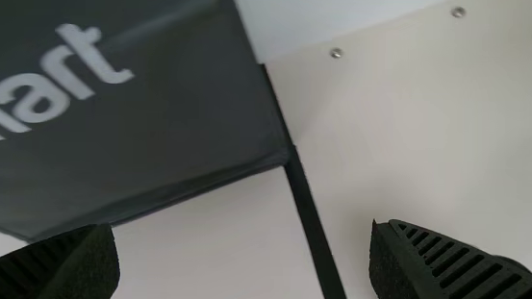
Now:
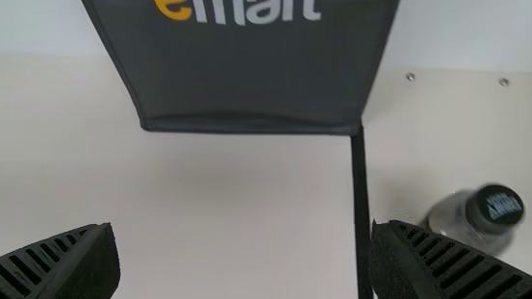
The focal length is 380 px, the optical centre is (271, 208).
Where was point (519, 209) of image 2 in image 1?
out of view
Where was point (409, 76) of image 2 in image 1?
[333, 52]
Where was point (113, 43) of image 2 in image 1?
out of view
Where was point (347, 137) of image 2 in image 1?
[279, 168]
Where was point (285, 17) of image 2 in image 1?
[81, 95]
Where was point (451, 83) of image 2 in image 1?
[390, 39]
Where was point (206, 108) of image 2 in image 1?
[83, 210]
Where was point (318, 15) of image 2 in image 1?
[128, 73]
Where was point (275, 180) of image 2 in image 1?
[206, 262]
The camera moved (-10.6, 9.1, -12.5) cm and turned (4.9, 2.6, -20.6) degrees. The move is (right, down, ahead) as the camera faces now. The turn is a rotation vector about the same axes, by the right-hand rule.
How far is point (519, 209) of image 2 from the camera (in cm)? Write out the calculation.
In image 1: out of view, so can't triangulate
Depth by eye ≈ 29.0 cm
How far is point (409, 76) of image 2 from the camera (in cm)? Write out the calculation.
In image 1: (333, 52)
Lens distortion: small
With the camera's turn undone = (333, 52) rotated by (-4.9, -2.6, 20.6) degrees = (358, 117)
Parallax in x = 358 - 409 = -51 px
Pixels from centre = 358 - 271 = 87 px
Depth = (focal length × move right - pixels from centre × move ahead) / parallax = (380 × (-10.6) - 87 × (-12.5)) / (-51) = (-4028 - (-1087.5)) / (-51) = -2940.5 / (-51) = 57.7 cm
